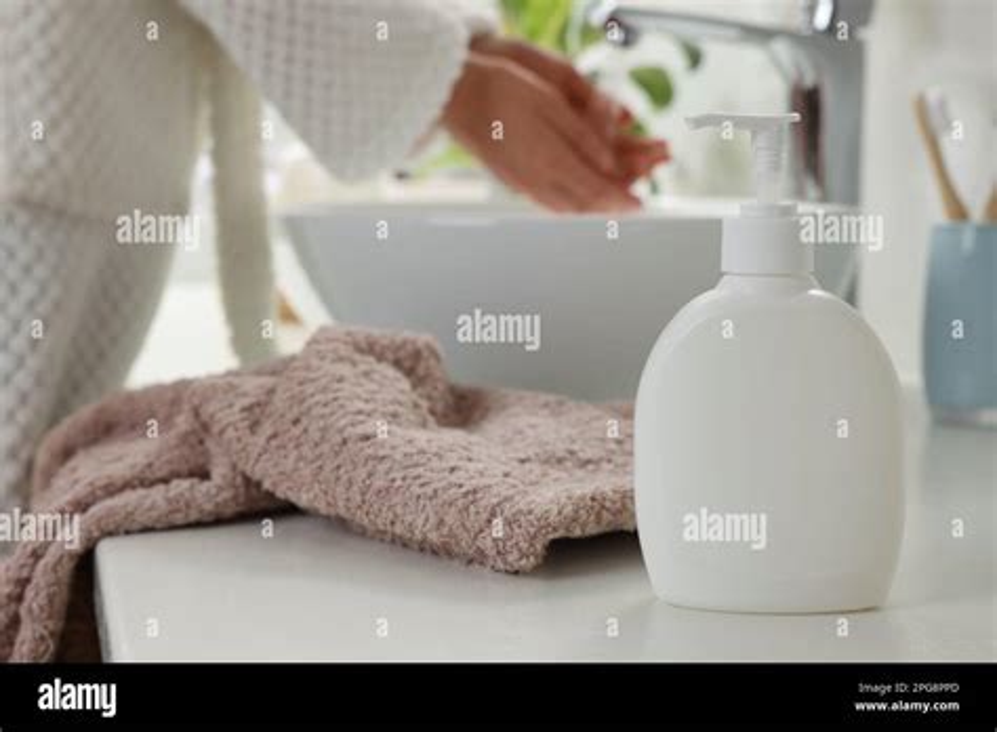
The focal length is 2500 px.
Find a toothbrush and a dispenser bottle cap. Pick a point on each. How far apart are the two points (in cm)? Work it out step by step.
Toothbrush: at (934, 150), depth ~ 155.1 cm
Dispenser bottle cap: at (766, 213), depth ~ 94.2 cm
Gap in the image plane ~ 18.6 cm
Depth gap = 155.1 - 94.2 = 60.9 cm
Total distance = sqrt(gap in the image plane**2 + depth gap**2) = sqrt(18.6**2 + 60.9**2) = 63.7 cm
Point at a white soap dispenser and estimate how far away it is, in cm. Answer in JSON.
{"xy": [770, 425], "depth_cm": 93.0}
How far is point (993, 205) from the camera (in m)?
1.511
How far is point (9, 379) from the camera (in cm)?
131.9
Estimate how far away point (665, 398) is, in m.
0.942
